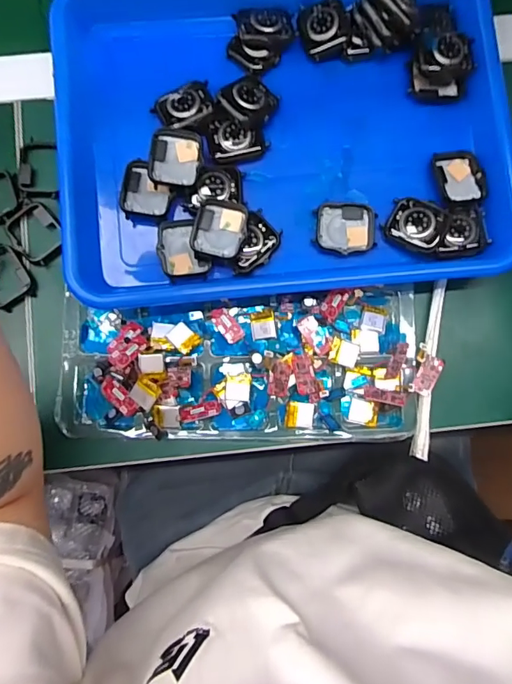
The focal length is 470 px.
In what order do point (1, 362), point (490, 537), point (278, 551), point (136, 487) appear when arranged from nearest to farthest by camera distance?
point (1, 362) → point (278, 551) → point (490, 537) → point (136, 487)

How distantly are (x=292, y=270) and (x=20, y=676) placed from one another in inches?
11.09

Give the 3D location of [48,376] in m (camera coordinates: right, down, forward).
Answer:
(-0.160, 0.026, 0.365)

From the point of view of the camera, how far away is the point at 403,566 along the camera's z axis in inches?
11.94

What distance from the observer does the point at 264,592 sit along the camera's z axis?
28.2 centimetres

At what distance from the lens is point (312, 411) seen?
35.3 cm

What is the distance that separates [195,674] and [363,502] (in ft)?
0.86

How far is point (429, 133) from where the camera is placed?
0.36m

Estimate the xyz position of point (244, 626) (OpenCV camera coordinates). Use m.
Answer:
(-0.006, 0.155, 0.260)

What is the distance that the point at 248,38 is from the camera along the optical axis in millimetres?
348

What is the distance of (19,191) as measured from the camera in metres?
0.36

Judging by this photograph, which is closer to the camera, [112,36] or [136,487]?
[112,36]

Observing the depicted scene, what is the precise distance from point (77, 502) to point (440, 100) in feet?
2.69

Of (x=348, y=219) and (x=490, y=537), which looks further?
(x=490, y=537)

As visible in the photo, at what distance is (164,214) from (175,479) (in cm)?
29.8

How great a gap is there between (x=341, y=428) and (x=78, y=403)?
0.639ft

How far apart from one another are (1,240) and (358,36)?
31.5cm

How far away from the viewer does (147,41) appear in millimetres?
377

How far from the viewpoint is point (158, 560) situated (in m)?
0.48

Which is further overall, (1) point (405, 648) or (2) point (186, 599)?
(2) point (186, 599)

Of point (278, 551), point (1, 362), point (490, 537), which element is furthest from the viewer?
point (490, 537)

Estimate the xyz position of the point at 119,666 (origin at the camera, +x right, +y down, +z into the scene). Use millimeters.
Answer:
(-84, 199, 291)

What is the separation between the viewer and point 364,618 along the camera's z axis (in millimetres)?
269
